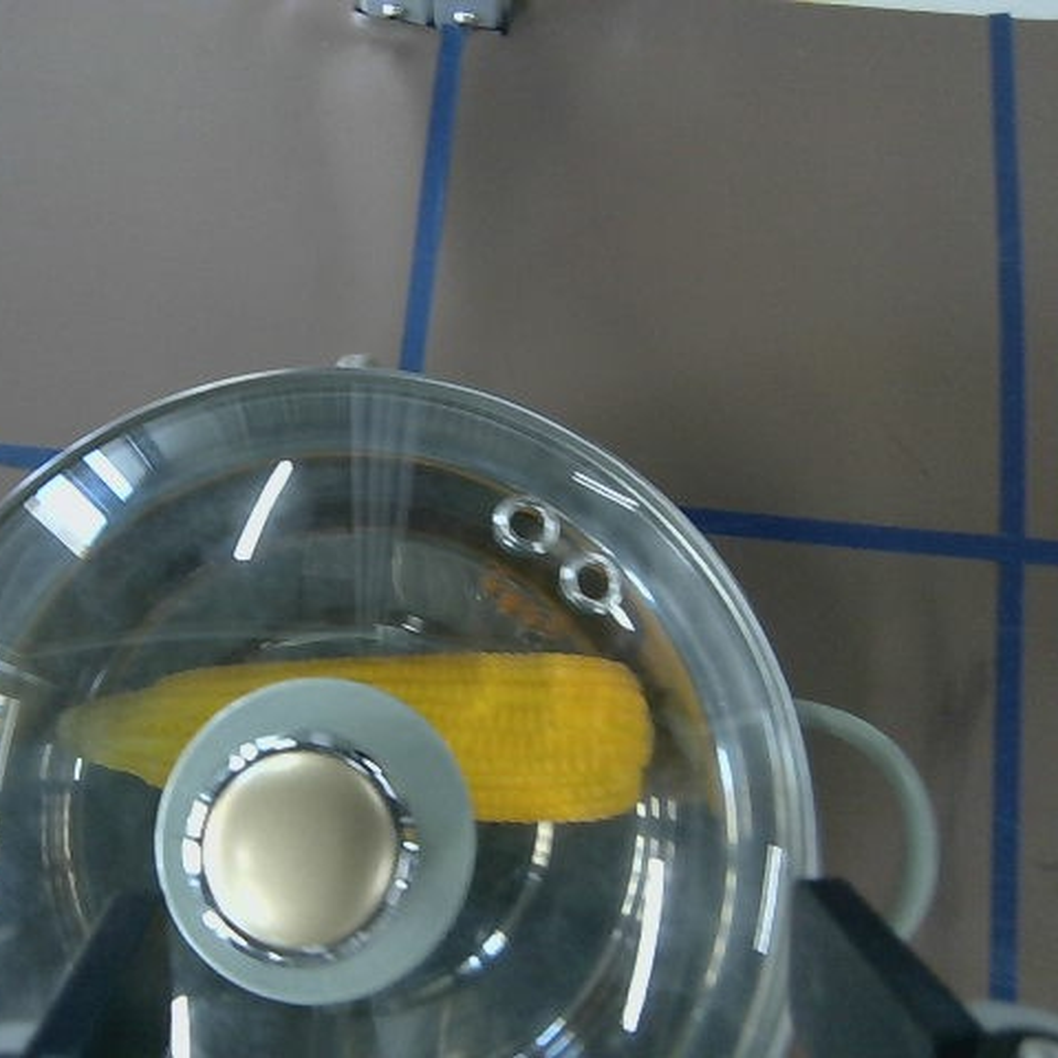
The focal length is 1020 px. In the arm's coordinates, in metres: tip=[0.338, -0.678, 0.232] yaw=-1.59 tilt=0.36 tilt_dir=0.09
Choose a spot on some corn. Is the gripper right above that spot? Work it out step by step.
Corn: at (549, 732)
Where the gripper would land: (465, 876)
Gap right in the image ≈ 0.026 m
Gap up in the image ≈ 0.034 m
Image right, in the arm's axes = (cos(yaw), sin(yaw)) = (cos(-1.59), sin(-1.59)) = (-0.019, -1.000)
Image up, in the arm's axes = (-sin(yaw), cos(yaw)) = (1.000, -0.019)
Move = gap right * image right + gap up * image up = 0.026 * (-0.019, -1.000) + 0.034 * (1.000, -0.019) = (0.034, -0.027) m
Goal = tip + move = (0.338, -0.678) + (0.034, -0.027) = (0.372, -0.705) m
Distance to move = sqrt(0.034^2 + (-0.027)^2) = 0.043 m
Lined up (within 0.02 m)? 0.043 >= 0.02, so no
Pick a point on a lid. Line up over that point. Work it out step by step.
Lid: at (333, 717)
Where the gripper would land: (465, 876)
Gap right in the image ≈ -0.028 m
Gap up in the image ≈ 0.033 m
Image right, in the arm's axes = (cos(yaw), sin(yaw)) = (cos(-1.59), sin(-1.59)) = (-0.019, -1.000)
Image up, in the arm's axes = (-sin(yaw), cos(yaw)) = (1.000, -0.019)
Move = gap right * image right + gap up * image up = -0.028 * (-0.019, -1.000) + 0.033 * (1.000, -0.019) = (0.034, 0.027) m
Goal = tip + move = (0.338, -0.678) + (0.034, 0.027) = (0.372, -0.651) m
Distance to move = sqrt(0.034^2 + 0.027^2) = 0.043 m
Lined up already (within 0.02 m)? 0.043 >= 0.02, so no
